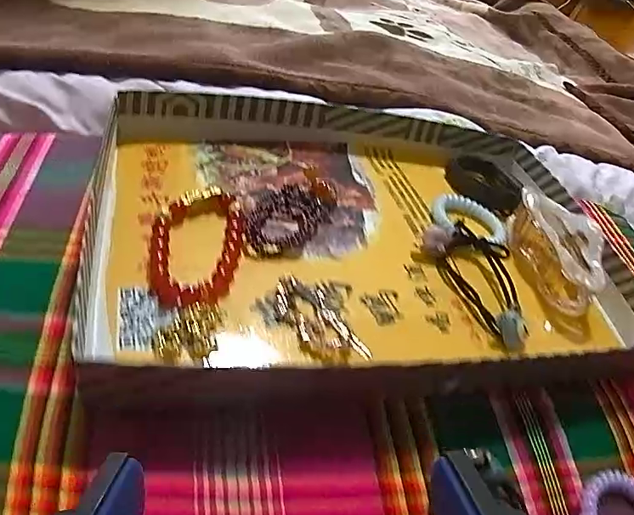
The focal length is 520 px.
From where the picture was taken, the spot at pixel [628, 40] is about 1631mm away.
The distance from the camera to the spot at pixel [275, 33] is 760mm.
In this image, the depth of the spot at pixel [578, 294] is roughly 295mm.
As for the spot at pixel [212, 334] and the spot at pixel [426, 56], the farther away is the spot at pixel [426, 56].
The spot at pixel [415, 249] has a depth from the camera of 310mm.
